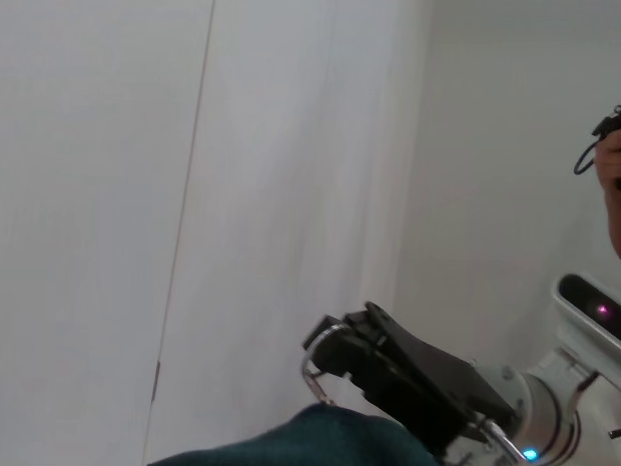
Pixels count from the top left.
The estimated depth of the surface at (519, 62) from the camera is 155.4 centimetres.
The image puts the surface at (122, 440) at a depth of 61.5 centimetres.
The depth of the surface at (350, 147) is 116.0 centimetres.
The distance from the surface at (359, 82) to the surface at (393, 110) is 26.0 centimetres.
